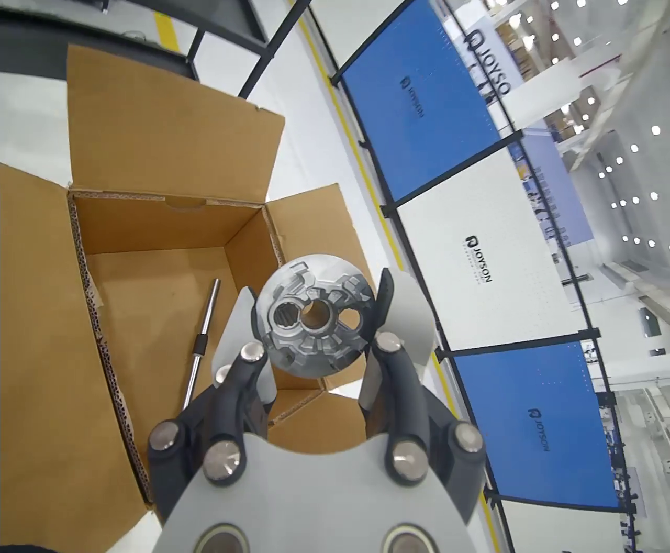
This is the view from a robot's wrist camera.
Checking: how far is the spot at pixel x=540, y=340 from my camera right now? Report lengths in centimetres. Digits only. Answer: 179
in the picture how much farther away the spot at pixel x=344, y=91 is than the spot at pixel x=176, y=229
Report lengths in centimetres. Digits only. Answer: 197
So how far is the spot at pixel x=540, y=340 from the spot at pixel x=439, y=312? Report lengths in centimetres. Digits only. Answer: 74
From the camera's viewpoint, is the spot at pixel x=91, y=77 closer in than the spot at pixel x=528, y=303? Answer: Yes.
